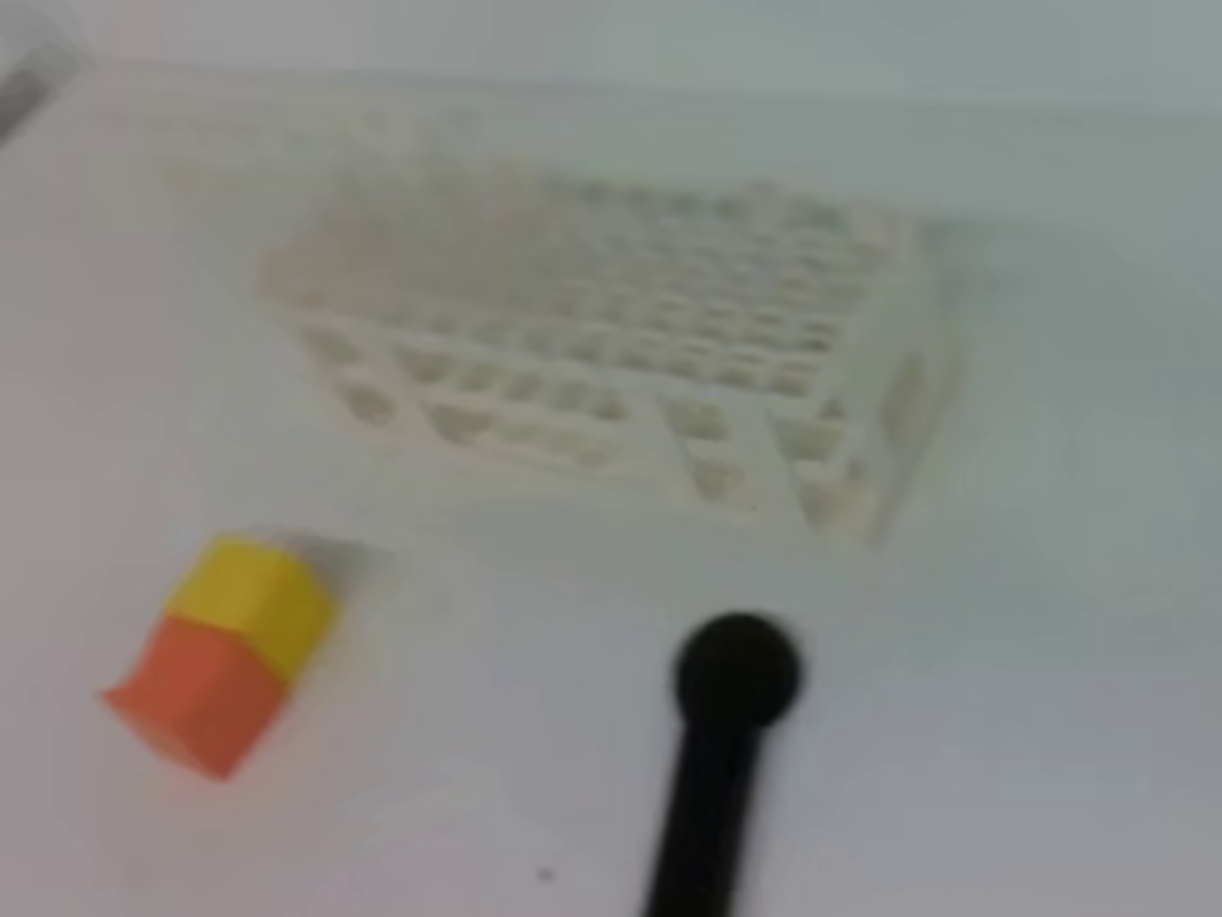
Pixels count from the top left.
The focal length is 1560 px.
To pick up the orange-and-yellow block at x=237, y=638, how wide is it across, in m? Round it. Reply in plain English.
In reality, the orange-and-yellow block at x=237, y=638 is 0.05 m wide.
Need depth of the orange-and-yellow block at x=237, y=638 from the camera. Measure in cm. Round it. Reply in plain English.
Relative to the camera, the orange-and-yellow block at x=237, y=638 sits at a depth of 51 cm.
